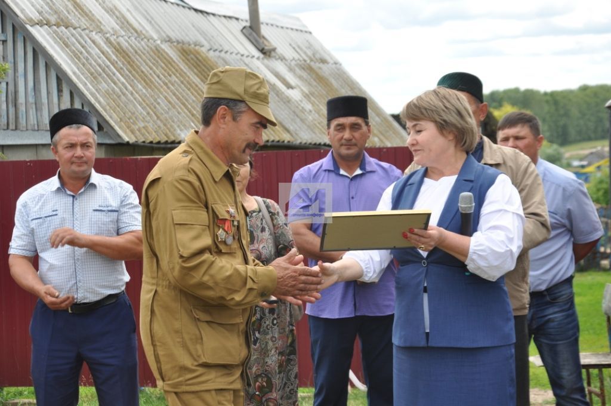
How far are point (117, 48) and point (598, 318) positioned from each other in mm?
9380

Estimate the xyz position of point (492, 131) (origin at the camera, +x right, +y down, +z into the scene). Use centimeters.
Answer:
(341, -131, 1453)

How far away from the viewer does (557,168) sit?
5.70m

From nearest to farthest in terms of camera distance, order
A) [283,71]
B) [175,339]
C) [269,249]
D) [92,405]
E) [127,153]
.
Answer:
[175,339]
[269,249]
[92,405]
[127,153]
[283,71]

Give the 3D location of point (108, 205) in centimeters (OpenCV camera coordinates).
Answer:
(-120, 1, 484)

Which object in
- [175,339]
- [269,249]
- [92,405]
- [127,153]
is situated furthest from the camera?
[127,153]

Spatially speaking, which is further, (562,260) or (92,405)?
(92,405)

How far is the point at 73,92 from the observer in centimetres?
1170

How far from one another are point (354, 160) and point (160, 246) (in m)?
2.33

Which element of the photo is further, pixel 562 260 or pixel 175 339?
pixel 562 260

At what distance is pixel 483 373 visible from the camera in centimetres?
339

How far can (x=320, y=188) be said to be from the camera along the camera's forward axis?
13.1 ft

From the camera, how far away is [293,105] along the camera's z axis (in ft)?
57.4

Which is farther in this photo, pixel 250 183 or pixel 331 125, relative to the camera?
pixel 250 183

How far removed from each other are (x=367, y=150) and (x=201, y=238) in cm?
447

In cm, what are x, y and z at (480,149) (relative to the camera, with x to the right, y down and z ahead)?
(95, -29, 433)

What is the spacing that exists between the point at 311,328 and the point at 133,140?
7.10 metres

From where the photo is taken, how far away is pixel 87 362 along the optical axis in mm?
4699

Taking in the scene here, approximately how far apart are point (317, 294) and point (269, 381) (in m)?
0.82

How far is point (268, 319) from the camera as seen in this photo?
4.47m

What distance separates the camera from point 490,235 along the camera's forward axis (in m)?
3.33

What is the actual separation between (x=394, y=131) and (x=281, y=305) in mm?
16622

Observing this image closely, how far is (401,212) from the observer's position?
10.4 feet
